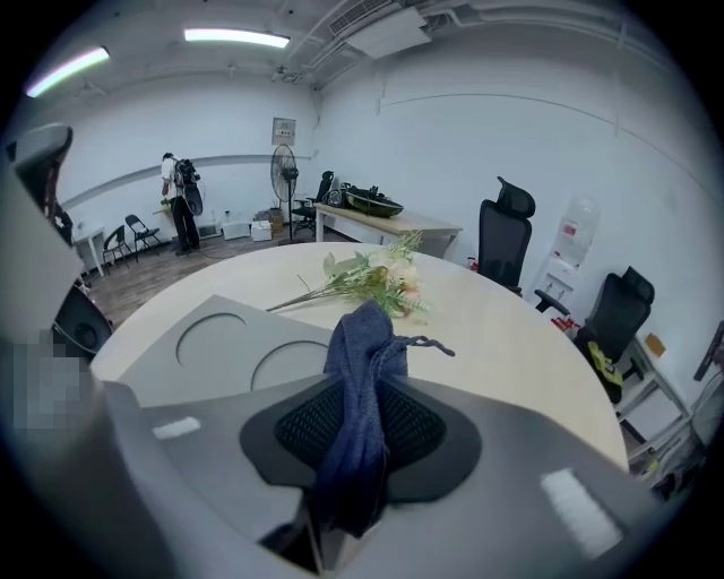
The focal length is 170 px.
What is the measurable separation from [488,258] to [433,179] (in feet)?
4.561

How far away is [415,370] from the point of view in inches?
7.98

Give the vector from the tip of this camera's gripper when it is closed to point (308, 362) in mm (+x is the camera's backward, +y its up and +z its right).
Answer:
(-38, -14, -42)

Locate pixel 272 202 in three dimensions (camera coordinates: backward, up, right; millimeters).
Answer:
(-3197, 1840, -1938)

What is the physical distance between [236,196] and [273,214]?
0.820m

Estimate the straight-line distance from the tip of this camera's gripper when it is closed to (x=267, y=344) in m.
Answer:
0.097

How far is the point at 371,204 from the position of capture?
1.014 metres

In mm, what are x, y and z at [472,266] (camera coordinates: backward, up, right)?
(-1431, 208, 1029)

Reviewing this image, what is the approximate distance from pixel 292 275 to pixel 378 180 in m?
2.402

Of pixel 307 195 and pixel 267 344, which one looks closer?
pixel 267 344

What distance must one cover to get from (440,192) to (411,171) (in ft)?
1.598

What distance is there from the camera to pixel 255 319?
0.571ft

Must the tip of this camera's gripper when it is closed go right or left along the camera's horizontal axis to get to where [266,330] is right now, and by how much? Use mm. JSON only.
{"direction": "left", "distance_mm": 94}

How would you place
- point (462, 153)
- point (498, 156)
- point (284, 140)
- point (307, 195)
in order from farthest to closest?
1. point (307, 195)
2. point (284, 140)
3. point (462, 153)
4. point (498, 156)

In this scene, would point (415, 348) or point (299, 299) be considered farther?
point (299, 299)

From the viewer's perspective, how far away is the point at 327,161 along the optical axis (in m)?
2.849

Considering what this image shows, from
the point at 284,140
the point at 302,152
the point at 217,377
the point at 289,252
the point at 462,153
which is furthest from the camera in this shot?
the point at 302,152

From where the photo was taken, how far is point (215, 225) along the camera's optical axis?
2515 mm

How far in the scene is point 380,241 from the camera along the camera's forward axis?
2304 mm

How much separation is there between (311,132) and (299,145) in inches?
15.77

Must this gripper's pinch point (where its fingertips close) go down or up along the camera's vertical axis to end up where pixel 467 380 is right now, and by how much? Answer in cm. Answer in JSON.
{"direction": "down", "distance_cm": 7.1}

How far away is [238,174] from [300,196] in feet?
4.655

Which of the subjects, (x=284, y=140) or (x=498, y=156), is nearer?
(x=498, y=156)

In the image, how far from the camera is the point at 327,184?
2.735m

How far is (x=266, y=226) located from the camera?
2.624 meters

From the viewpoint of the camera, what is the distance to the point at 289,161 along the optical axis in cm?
184.0

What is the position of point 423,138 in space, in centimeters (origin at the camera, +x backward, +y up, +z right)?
(-151.7, 171.8, 70.1)
